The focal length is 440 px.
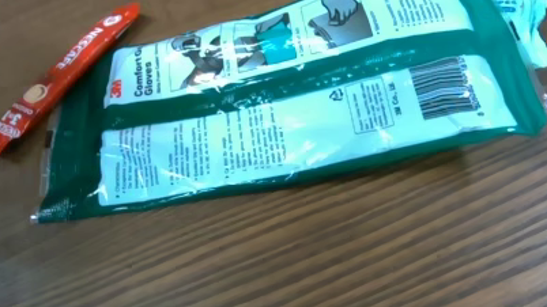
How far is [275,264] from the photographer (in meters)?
0.24

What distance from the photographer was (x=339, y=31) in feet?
0.92

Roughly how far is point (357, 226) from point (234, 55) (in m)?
0.14

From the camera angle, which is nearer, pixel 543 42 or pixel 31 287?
pixel 31 287

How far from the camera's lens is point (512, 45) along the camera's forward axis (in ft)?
0.83

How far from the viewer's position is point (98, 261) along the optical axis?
0.818 feet

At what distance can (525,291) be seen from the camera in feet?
0.72

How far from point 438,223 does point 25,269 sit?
0.784 feet

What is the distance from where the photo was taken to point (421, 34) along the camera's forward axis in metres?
0.27

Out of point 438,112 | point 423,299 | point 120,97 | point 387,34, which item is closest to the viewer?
point 423,299

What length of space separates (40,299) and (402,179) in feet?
0.72

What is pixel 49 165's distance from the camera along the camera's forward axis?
0.29 metres

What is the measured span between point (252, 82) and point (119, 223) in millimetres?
120

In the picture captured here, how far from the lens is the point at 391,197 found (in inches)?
10.02

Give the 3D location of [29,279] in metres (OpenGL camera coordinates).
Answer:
(-0.142, -0.073, -0.247)

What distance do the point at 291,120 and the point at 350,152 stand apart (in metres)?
0.04

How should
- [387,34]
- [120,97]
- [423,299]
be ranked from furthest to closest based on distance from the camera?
[120,97], [387,34], [423,299]

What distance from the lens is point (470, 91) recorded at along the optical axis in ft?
0.80

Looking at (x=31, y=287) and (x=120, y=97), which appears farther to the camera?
(x=120, y=97)

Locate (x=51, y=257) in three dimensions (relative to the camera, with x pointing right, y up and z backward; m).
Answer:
(-0.131, -0.061, -0.253)

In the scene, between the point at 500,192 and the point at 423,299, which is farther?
the point at 500,192

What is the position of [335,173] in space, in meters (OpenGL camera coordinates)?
(0.037, -0.012, -0.265)

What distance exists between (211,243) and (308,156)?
7.5 centimetres
